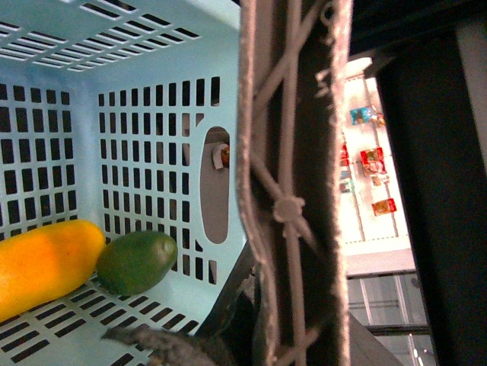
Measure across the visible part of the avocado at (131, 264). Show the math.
Physical size ≈ 8.4 cm
Edges: (97, 275), (178, 249)
Size in the image = √((178 - 97)² + (275 - 249)²) = 85 px
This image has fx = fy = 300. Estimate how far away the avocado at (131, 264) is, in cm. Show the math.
Distance = focal length · physical size / size in the image = 300 · 8.4 / 85 = 29.6 cm
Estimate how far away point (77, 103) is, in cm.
32.0
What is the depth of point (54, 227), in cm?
28.8
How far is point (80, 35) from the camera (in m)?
0.214
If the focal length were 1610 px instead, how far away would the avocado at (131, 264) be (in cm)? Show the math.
Distance = focal length · physical size / size in the image = 1610 · 8.4 / 85 = 159.1 cm
